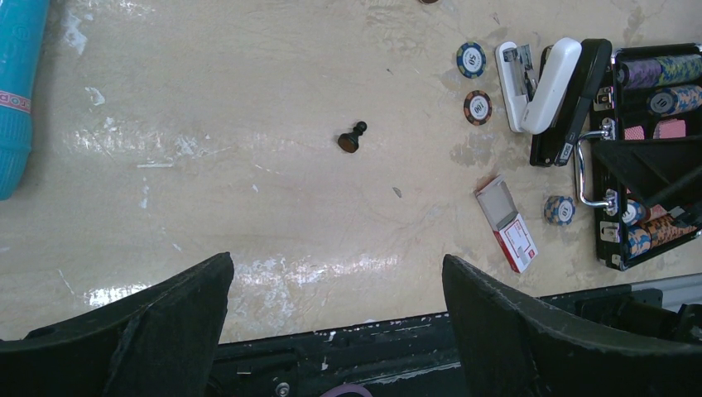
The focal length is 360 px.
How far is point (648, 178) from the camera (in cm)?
31.2
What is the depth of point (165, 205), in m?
0.29
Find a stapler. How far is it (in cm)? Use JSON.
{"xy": [535, 95], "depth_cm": 38.7}
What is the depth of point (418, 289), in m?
0.40
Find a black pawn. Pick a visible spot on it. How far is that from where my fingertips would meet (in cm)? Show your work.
Where the fingertips would meet: pixel (337, 260), depth ≈ 14.8 cm
Black pawn: pixel (349, 138), depth ≈ 33.7 cm
Ahead = object depth - fingertip depth = 33.7 - 14.8 = 18.9 cm
Right of the fingertips ≈ 0.2 cm
Down from the fingertips ≈ -8.4 cm
Distance = sqrt(ahead^2 + right^2 + down^2) = sqrt(18.9^2 + 0.2^2 + (-8.4)^2) = 20.7 cm
